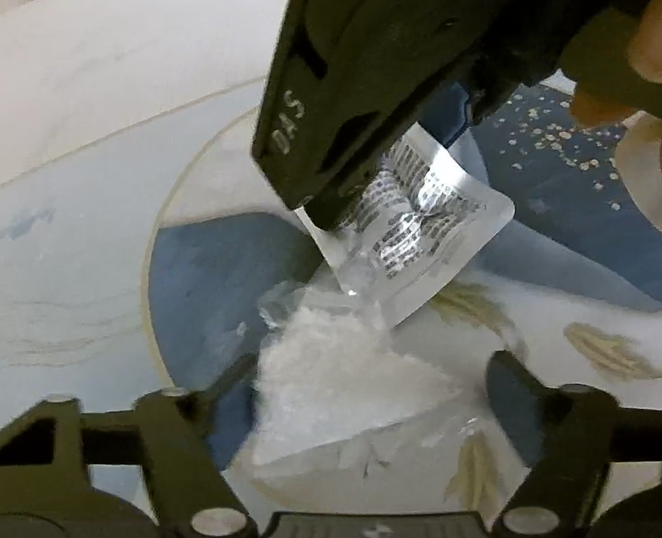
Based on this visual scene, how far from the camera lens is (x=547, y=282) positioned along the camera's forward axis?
0.184 m

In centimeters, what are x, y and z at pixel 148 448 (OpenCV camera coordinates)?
(-3.0, 2.9, 7.9)

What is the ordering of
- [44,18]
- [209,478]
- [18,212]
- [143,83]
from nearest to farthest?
[209,478], [18,212], [143,83], [44,18]

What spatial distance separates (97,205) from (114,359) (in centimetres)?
7.8

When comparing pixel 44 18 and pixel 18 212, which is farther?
pixel 44 18

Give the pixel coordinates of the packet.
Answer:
(423,232)

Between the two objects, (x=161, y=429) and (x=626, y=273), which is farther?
(x=626, y=273)

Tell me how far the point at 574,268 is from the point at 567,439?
0.127m

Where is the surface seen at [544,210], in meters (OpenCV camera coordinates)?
(0.089, -0.024, 0.206)

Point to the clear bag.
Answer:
(352,390)

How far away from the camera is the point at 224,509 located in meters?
0.066

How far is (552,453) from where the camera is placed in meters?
0.073

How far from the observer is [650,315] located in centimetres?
17.3

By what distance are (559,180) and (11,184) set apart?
0.849 feet

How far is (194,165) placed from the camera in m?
0.226

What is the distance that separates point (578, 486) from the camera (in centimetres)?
6.4

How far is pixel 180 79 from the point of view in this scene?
10.62 inches

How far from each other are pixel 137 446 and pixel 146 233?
13.1cm

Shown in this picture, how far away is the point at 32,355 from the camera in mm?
166
